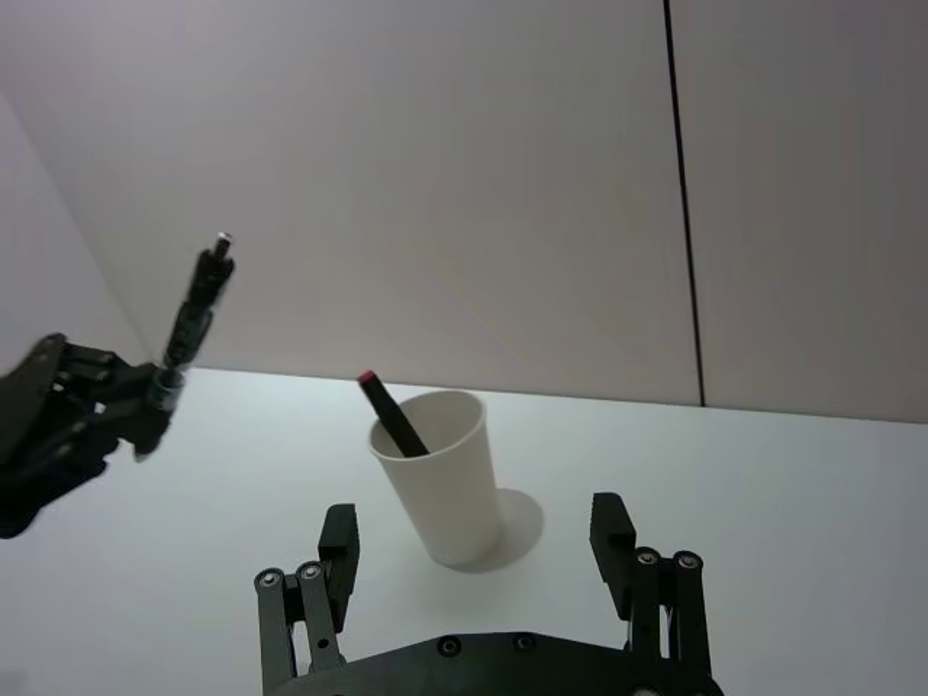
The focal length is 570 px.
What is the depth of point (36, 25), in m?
0.715
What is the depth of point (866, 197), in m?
0.391
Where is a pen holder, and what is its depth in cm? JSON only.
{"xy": [438, 486], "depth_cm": 39.0}
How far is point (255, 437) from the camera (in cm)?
70.1
